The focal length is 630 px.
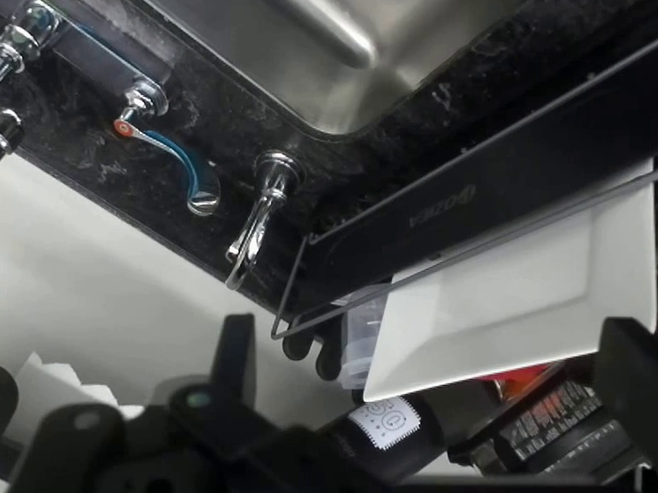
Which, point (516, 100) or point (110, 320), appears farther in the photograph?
point (110, 320)

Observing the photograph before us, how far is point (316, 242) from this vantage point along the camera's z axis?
1.928 feet

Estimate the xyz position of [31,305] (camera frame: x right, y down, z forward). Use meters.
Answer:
(-0.257, 0.051, 0.536)

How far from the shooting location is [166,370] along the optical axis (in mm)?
572

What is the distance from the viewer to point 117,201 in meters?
0.578

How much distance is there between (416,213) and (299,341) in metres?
0.172

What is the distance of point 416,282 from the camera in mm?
428

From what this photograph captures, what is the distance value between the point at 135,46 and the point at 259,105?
12.0 cm

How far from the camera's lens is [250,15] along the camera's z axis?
58.0cm

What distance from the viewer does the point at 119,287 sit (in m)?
0.575

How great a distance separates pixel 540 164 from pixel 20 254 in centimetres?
43.2

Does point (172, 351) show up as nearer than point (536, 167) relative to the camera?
No

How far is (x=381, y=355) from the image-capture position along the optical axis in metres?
0.407

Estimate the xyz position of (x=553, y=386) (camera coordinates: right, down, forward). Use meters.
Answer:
(0.175, 0.109, 0.493)

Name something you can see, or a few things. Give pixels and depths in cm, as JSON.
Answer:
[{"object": "white square plate", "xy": [518, 294], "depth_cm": 34.5}]

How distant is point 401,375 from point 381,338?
0.041 m

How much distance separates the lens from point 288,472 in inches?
3.43

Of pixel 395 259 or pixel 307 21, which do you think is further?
pixel 307 21
